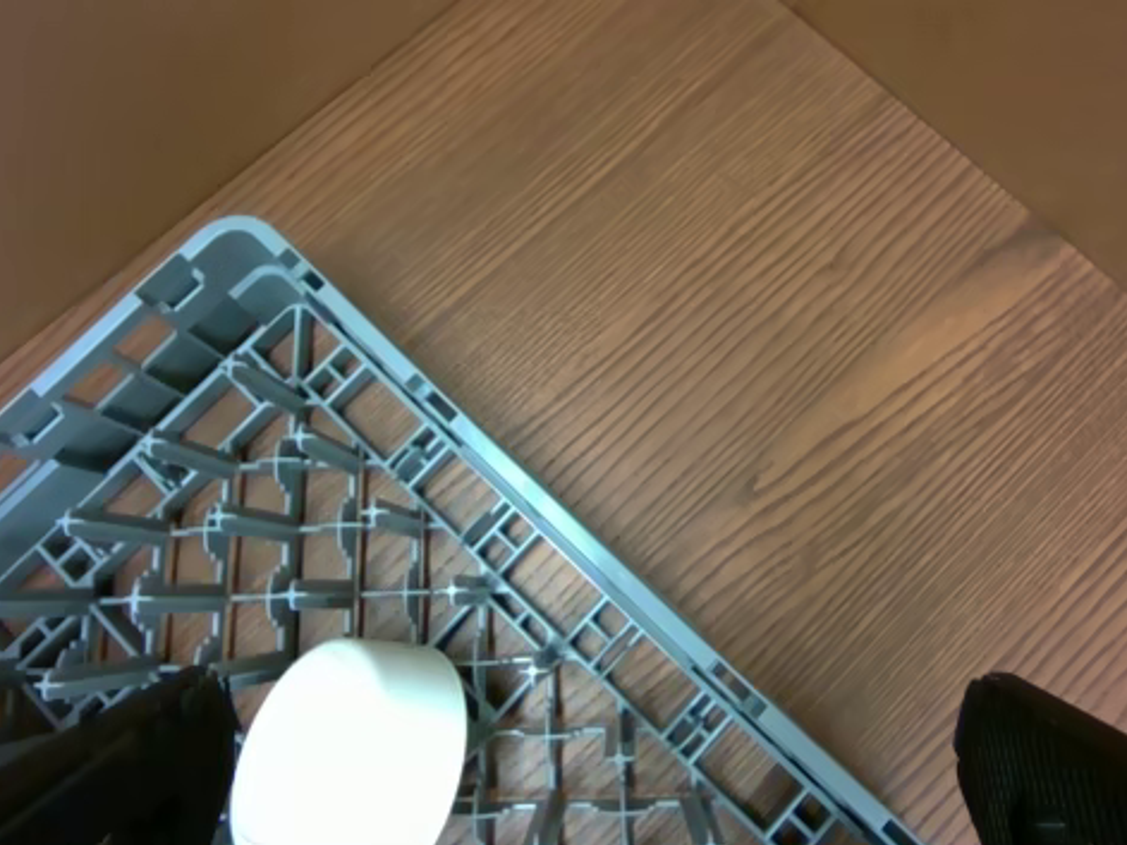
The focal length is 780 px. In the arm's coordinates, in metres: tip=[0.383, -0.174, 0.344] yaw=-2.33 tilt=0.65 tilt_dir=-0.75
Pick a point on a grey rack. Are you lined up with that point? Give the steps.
Grey rack: at (39, 609)
Spot straight below the gripper: (602, 626)
Error right in the image: about -0.292 m
Error up in the image: about 0.007 m
Image right, in the arm's axes = (cos(yaw), sin(yaw)) = (cos(-2.33), sin(-2.33)) = (-0.688, -0.725)
Image up, in the arm's axes = (-sin(yaw), cos(yaw)) = (0.725, -0.688)
Move = error right * image right + error up * image up = -0.292 * (-0.688, -0.725) + 0.007 * (0.725, -0.688) = (0.206, 0.207) m
Target = tip + move = (0.383, -0.174) + (0.206, 0.207) = (0.589, 0.033) m
Distance to move = sqrt(0.206^2 + 0.207^2) = 0.292 m
Lined up (within 0.02 m)? 0.292 >= 0.02, so no
